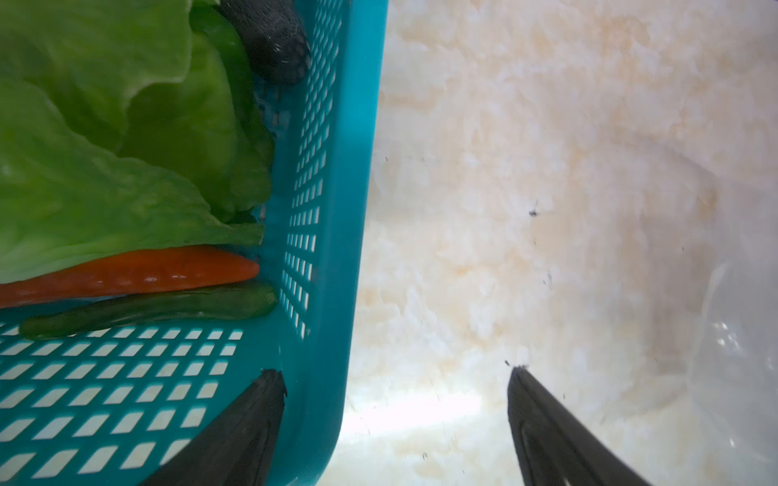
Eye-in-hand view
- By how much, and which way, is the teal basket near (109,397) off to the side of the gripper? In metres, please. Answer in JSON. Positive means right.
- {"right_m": -0.118}
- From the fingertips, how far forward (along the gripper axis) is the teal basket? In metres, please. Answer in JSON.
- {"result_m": 0.013}
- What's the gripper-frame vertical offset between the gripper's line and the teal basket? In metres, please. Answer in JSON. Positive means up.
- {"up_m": -0.021}
